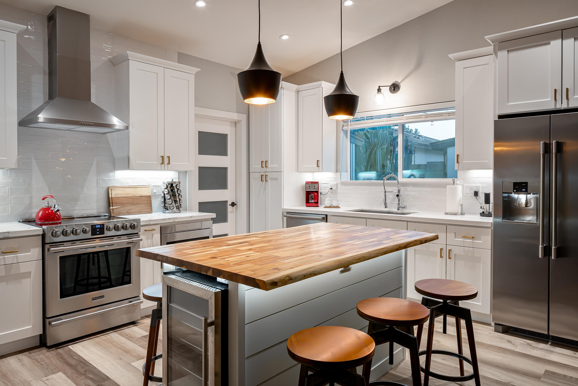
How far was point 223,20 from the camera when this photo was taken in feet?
13.7

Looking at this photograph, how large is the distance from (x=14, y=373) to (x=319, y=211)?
3.28 metres

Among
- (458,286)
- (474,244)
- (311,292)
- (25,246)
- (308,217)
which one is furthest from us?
(308,217)

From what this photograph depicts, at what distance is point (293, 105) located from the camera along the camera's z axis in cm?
527

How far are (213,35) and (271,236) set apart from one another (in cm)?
293

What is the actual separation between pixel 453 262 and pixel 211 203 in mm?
3129

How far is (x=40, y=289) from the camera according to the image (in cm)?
307

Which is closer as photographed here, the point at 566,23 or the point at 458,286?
the point at 458,286

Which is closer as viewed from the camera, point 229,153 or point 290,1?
point 290,1

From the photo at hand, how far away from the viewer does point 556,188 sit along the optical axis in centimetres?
305

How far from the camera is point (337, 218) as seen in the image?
460 centimetres

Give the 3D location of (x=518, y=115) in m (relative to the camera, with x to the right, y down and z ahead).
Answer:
(2.09, -0.70, 3.41)

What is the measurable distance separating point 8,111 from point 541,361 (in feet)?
15.3

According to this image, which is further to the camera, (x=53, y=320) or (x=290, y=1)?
(x=290, y=1)

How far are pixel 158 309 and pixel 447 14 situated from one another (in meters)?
4.33

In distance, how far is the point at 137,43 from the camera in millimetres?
4293

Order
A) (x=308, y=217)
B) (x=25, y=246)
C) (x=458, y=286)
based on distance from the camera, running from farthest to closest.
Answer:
(x=308, y=217) > (x=25, y=246) > (x=458, y=286)

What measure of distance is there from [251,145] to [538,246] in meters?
3.71

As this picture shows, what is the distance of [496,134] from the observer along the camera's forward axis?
11.0ft

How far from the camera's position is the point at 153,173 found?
4438 millimetres

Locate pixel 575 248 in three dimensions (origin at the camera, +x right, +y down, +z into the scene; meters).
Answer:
(2.28, 0.44, 2.99)

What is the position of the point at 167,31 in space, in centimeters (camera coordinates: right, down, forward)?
(-135, -180, 418)

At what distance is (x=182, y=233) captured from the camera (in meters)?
4.03
